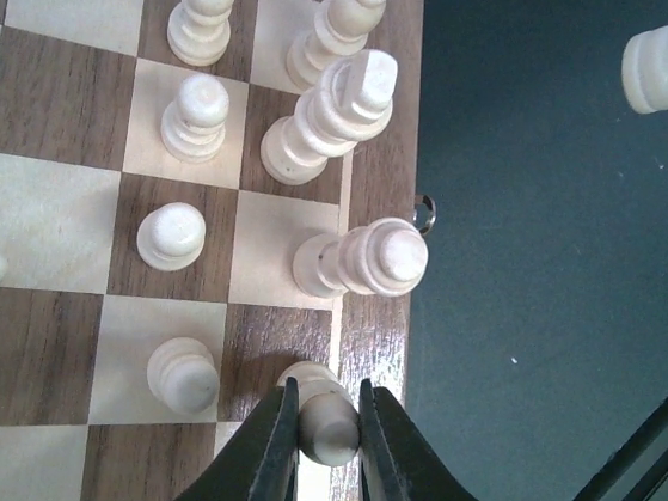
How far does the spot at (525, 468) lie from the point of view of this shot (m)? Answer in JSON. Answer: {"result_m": 0.185}
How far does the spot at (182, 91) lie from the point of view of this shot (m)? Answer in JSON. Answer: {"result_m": 0.098}
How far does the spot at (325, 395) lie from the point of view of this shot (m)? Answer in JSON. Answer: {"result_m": 0.094}
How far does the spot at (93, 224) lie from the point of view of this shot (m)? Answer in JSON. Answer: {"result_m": 0.112}
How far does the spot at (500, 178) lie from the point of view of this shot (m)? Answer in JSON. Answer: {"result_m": 0.192}
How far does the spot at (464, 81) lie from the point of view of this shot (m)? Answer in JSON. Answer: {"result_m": 0.190}
